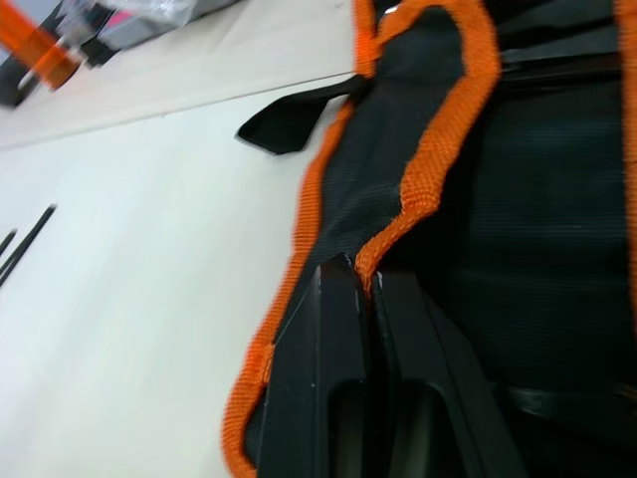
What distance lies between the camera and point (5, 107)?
1.857 feet

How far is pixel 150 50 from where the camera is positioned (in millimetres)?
393

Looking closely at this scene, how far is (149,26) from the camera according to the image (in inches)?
15.25

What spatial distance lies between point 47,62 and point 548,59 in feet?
1.83

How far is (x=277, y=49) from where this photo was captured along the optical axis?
254 millimetres

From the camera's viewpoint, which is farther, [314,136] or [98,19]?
[98,19]

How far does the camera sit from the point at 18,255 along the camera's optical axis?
10.71 inches

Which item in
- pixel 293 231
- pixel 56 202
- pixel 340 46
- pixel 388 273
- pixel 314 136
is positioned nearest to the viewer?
pixel 388 273

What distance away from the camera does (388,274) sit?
0.08 metres

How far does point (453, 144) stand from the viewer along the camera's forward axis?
4.15 inches

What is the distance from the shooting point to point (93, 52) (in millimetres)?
449

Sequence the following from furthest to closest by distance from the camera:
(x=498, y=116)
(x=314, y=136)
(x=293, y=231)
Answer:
(x=314, y=136)
(x=293, y=231)
(x=498, y=116)

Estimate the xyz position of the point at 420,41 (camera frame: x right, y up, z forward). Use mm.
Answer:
(39, 76, 152)

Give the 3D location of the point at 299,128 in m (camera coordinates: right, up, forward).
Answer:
(-0.009, 0.047, 0.174)

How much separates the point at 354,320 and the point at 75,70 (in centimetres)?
58.8

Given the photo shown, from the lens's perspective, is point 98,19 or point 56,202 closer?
point 56,202

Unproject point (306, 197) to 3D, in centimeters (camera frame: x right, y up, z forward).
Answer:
(-0.5, 1.4, 14.9)

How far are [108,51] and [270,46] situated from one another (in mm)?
297

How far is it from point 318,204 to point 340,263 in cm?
5.5

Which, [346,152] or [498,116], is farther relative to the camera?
[346,152]

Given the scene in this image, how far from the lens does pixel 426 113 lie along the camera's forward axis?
0.413ft

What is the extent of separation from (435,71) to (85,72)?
50.0 centimetres

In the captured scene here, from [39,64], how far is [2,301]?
14.17 inches
